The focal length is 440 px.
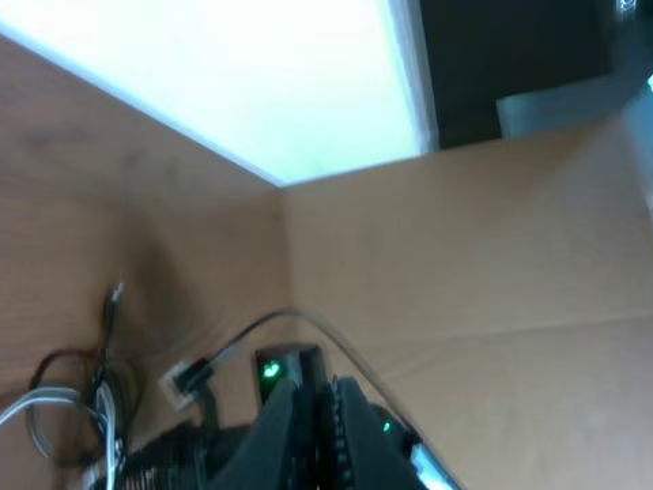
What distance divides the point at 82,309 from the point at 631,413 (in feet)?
3.248

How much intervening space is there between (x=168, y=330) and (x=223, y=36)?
1.298 ft

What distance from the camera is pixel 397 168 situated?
1.043m

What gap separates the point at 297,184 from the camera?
1112 mm

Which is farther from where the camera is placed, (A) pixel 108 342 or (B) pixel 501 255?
(B) pixel 501 255

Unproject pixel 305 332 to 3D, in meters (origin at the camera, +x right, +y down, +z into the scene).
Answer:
(-0.052, 0.212, 1.072)

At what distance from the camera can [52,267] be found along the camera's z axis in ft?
1.473

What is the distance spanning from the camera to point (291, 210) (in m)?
1.110

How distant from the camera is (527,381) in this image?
3.048 feet

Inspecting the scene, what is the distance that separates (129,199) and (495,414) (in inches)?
32.75

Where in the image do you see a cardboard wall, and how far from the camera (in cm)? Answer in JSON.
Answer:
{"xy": [494, 259], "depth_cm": 96.4}

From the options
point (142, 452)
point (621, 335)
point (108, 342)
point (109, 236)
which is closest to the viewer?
point (142, 452)

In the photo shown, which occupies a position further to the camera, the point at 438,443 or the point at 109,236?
the point at 438,443

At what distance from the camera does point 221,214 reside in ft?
2.756

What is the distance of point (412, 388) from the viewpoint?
99.3 centimetres

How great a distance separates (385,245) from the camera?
1.036 meters

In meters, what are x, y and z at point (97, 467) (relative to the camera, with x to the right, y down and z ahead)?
(-0.242, 0.235, 0.458)

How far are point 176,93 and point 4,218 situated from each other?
0.310 meters
